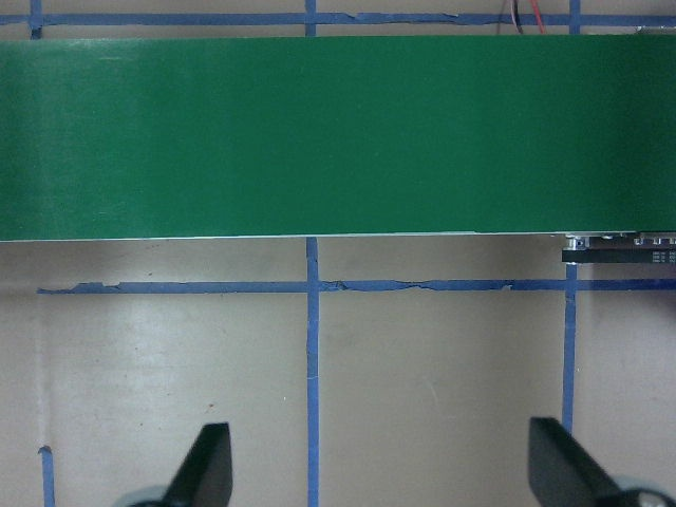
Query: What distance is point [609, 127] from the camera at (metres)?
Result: 0.373 metres
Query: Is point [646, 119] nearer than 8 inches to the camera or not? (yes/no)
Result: no
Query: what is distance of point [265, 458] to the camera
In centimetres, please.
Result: 45.9 centimetres
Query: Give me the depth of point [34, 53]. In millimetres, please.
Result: 363 millimetres
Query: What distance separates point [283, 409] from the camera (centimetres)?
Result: 45.6 centimetres
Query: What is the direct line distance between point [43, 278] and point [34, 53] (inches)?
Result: 7.8 inches
